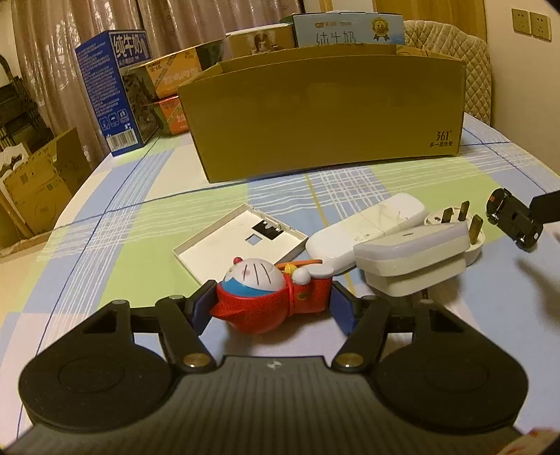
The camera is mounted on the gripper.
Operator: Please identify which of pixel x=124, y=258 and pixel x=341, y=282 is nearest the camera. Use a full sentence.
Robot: Between pixel x=124, y=258 and pixel x=341, y=282, the one closer to the camera is pixel x=341, y=282.
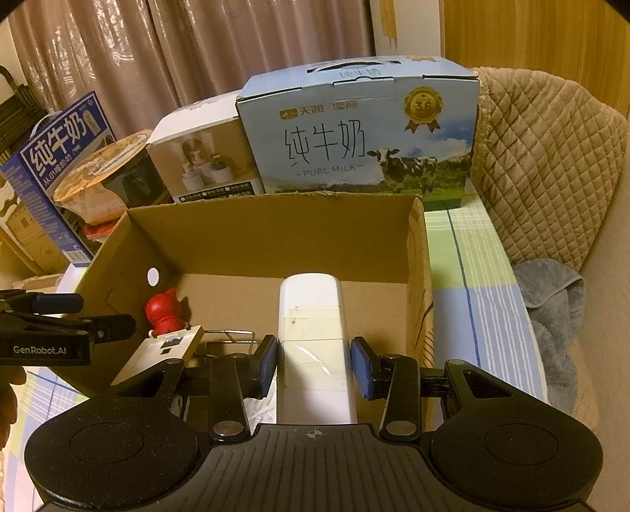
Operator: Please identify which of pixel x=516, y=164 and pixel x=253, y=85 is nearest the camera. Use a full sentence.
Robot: Between pixel x=516, y=164 and pixel x=253, y=85, the one closer to the camera is pixel x=253, y=85.
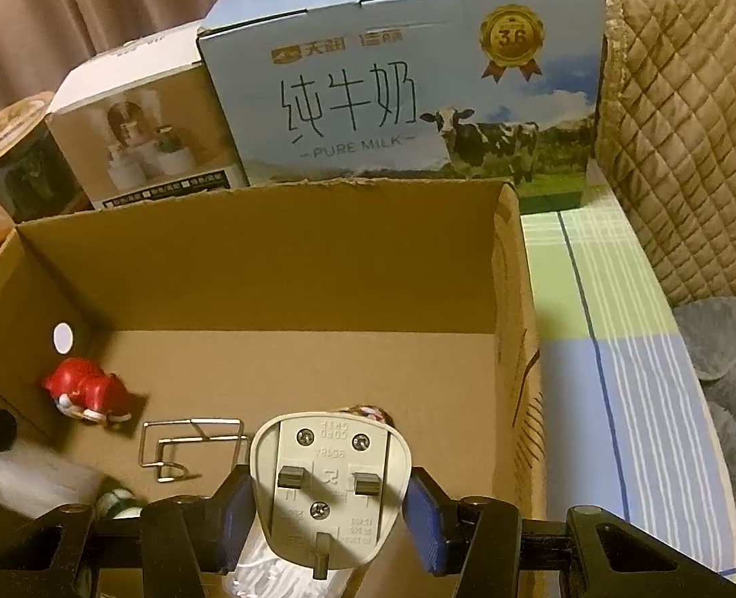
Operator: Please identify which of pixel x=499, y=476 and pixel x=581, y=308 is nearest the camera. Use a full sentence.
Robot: Between pixel x=499, y=476 and pixel x=581, y=308, the one closer to the camera is pixel x=499, y=476.
